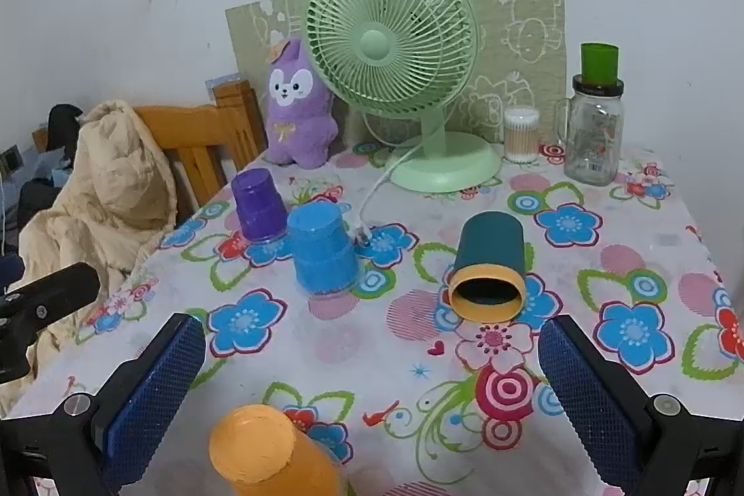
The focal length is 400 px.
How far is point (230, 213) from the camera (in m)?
0.58
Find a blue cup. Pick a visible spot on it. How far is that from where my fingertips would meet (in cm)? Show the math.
Where the fingertips would meet: pixel (373, 314), depth ≈ 12.9 cm
Blue cup: pixel (320, 244), depth ≈ 37.4 cm
Ahead = object depth - fingertip depth = 37.4 - 12.9 = 24.5 cm
Right of the fingertips ≈ -4.7 cm
Down from the fingertips ≈ 0.2 cm
Total distance = sqrt(ahead^2 + right^2 + down^2) = sqrt(24.5^2 + (-4.7)^2 + 0.2^2) = 24.9 cm
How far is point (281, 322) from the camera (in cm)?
37.8
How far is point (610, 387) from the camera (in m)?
0.07
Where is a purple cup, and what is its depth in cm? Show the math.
Pixel: (259, 202)
Opposite edges: (251, 168), (267, 240)
Size in pixels = sqrt((267 - 251)^2 + (240 - 168)^2) = 74 px
Physical size ≈ 9.3 cm
Depth = focal length * physical size / size in pixels = 400 * 9.3 / 74 = 50.3 cm
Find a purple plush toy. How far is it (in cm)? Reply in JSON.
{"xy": [299, 125], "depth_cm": 64.2}
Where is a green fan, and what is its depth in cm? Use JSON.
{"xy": [390, 22], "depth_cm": 40.7}
